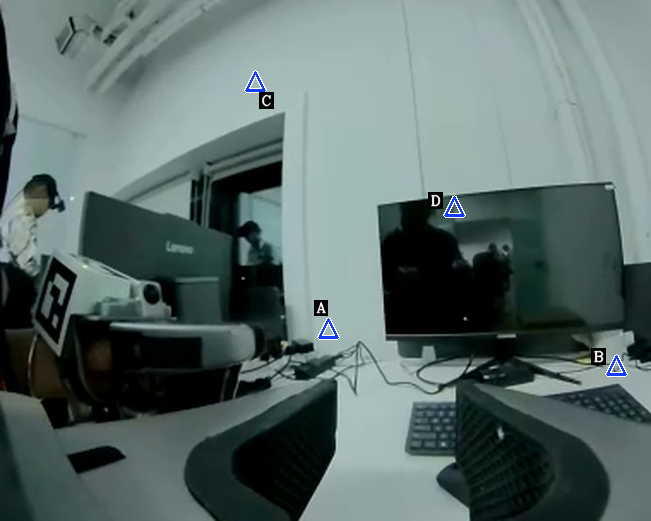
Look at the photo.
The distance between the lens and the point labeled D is 570 millimeters.
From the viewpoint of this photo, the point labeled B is 341 millimeters away.
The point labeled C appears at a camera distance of 1237 millimeters.
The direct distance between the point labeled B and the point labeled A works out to 909 millimeters.
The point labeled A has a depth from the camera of 975 millimeters.
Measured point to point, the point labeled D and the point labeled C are 1265 millimeters apart.
